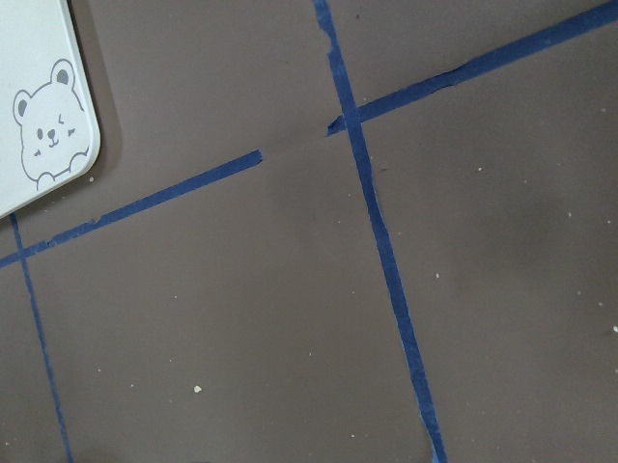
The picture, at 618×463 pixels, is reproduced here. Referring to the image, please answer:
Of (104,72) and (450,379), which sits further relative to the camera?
(104,72)

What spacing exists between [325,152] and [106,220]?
0.744ft

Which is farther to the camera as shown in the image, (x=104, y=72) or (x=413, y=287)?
(x=104, y=72)

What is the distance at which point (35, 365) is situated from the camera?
479 millimetres

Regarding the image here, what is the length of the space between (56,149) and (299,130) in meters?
0.262

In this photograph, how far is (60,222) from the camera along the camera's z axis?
436 mm

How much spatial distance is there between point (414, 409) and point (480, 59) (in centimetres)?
20.9

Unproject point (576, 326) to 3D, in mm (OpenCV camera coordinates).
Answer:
(139, 50, 232)

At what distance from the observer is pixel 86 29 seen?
39.3 cm

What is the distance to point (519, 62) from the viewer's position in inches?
9.19

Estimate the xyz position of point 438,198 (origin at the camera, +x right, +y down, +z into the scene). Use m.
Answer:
(0.075, -0.019, 0.260)

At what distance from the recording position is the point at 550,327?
237mm

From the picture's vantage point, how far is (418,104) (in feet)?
0.854

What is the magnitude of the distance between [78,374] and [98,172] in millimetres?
205

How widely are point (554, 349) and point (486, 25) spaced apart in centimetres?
17.7

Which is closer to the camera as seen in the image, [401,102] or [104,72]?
[401,102]

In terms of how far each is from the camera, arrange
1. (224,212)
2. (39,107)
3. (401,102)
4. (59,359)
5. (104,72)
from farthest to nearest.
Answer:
(59,359) → (39,107) → (104,72) → (224,212) → (401,102)

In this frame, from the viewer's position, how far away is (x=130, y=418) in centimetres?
41.0

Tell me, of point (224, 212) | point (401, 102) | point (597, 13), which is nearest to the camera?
point (597, 13)

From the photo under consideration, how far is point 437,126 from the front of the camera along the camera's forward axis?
256 mm

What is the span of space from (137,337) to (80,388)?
0.358 ft

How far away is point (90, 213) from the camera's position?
0.413 m

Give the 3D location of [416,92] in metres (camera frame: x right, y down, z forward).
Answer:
(0.062, -0.080, 0.260)
